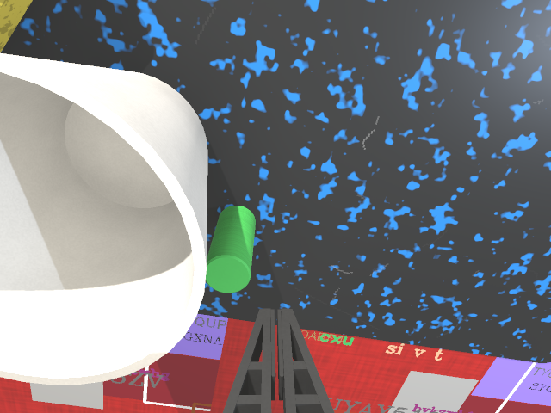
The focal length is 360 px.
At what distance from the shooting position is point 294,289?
0.199 metres

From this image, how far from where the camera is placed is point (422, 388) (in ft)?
0.779

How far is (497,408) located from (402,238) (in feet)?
0.531

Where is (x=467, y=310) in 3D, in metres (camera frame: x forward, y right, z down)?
(0.206, 0.109, 0.059)

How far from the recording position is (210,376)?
0.232m

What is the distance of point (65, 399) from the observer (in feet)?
0.794

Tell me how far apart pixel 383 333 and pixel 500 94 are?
5.54 inches

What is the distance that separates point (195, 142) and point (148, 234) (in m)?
0.056

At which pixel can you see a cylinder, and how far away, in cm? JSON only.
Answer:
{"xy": [232, 250], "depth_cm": 14.0}

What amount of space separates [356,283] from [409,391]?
10.1 centimetres

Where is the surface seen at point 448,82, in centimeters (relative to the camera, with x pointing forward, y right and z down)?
(15.0, 7.2, -5.2)

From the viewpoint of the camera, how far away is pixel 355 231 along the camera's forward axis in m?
0.182

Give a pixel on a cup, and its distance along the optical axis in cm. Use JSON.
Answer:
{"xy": [96, 220], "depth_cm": 15.8}

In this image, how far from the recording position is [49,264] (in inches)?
5.24

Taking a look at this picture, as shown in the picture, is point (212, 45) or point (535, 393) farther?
point (535, 393)

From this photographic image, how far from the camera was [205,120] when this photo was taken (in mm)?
157

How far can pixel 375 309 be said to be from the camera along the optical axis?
20.6 centimetres

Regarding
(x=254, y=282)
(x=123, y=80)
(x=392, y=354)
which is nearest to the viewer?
(x=123, y=80)

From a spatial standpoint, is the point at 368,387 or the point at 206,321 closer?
the point at 206,321
